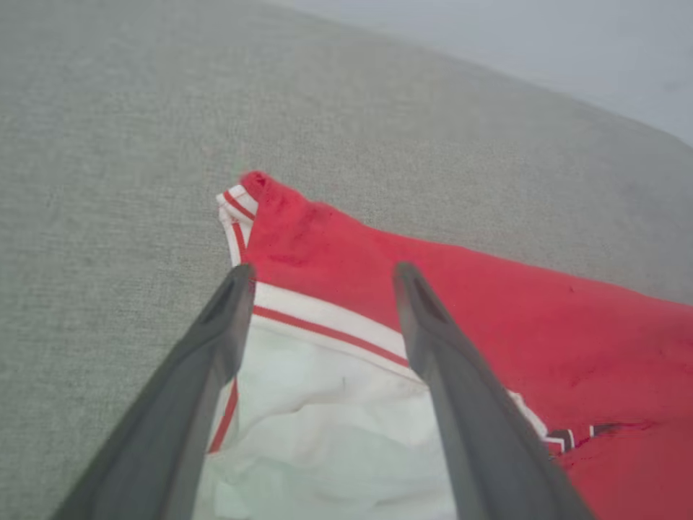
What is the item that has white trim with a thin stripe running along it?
It appears to be a piece of fabric, most likely a garment such as a sports shirt.
What's the distance to the garment seen at (528, 339) from the camera position?
~216 mm
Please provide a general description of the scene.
Two dark gripper fingers extend into view from the bottom of the image. Beneath them, a crumpled red and white cloth item lies on a grey, textured surface. A paler area is visible beyond the surface in the upper right corner.
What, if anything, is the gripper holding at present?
The gripper does not appear to be holding anything, as its two fingers are apart above the fabric.
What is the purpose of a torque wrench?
A torque wrench is used to tighten fasteners such as bolts to a specified torque.
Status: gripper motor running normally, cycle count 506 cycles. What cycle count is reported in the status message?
The reported cycle count is 506 cycles.
